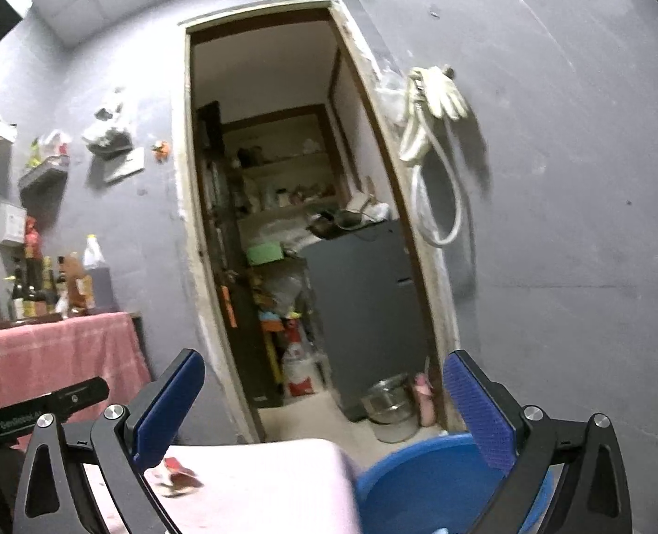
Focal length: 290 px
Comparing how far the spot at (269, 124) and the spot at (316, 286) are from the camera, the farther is the spot at (269, 124).
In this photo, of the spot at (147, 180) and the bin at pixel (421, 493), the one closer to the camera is the bin at pixel (421, 493).
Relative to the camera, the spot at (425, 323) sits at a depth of 99.0 centimetres.
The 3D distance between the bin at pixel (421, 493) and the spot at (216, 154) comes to 190.8 centimetres.
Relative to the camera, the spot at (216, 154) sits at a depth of 163.7 centimetres.
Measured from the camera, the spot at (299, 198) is 215.8 centimetres away.
